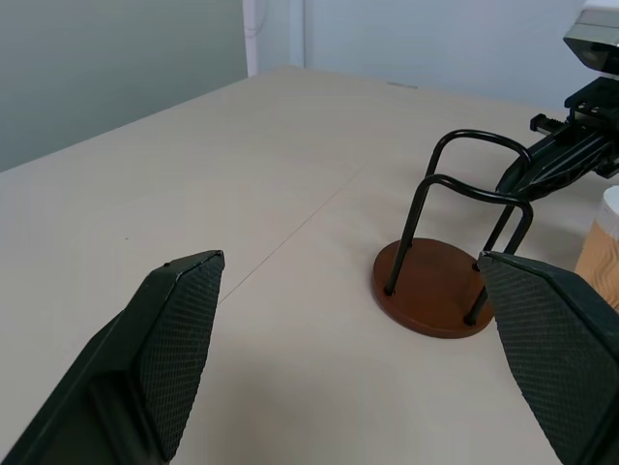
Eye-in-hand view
| point (325, 44) distance from viewpoint | 994mm |
| depth of point (582, 337) | 64mm |
| measured distance point (522, 344) to point (123, 337) | 80mm |
| farther one between point (581, 318) and point (207, 259) | point (207, 259) |
| dist point (207, 259) to point (180, 373) | 29mm |
